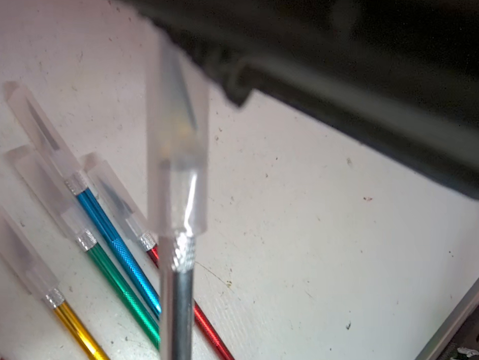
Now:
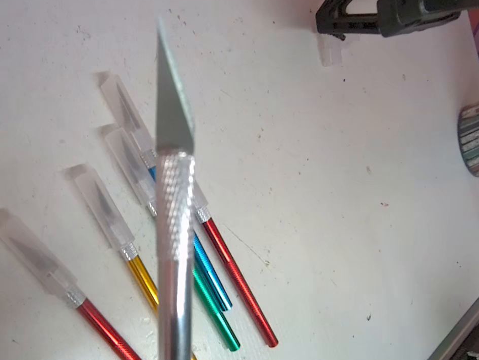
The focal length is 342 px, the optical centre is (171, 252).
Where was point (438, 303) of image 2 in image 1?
[427, 299]
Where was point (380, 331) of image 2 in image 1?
[361, 338]
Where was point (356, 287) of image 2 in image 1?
[333, 295]
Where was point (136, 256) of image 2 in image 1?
[62, 301]
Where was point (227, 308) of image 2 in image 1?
hidden
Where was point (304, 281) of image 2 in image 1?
[273, 298]
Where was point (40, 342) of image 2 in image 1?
out of view
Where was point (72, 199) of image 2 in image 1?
out of view
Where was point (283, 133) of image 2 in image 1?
[246, 131]
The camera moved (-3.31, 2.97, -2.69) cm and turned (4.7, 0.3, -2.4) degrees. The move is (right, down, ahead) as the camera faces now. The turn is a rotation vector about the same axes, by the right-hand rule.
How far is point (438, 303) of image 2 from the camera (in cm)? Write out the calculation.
Same point in image 1: (427, 299)
Lens distortion: small
Without the rotation = (427, 299) rotated by (-4.7, -0.3, 2.4) degrees = (425, 339)
Shift in y = 339 − 303 = 36 px
Pixels from centre = 339 − 252 = 87 px
Depth = (focal length × move down − pixels from centre × move ahead) / shift = (342 × 2.97 − 87 × (-2.69)) / 36 = (1015.74 − (-234.03)) / 36 = 1249.77 / 36 = 34.7 cm
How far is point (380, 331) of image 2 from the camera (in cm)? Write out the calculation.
Same point in image 1: (361, 338)
Lens distortion: small, but non-square pixels can throw off triangulation
Depth by eye ≈ 29.6 cm
